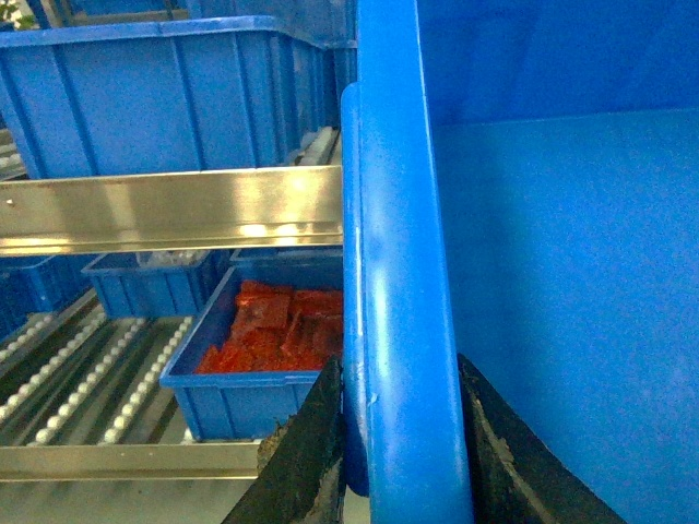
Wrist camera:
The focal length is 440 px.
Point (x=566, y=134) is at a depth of 28cm.
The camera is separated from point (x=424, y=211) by 8cm.
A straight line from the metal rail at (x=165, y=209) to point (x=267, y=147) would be 14cm long.
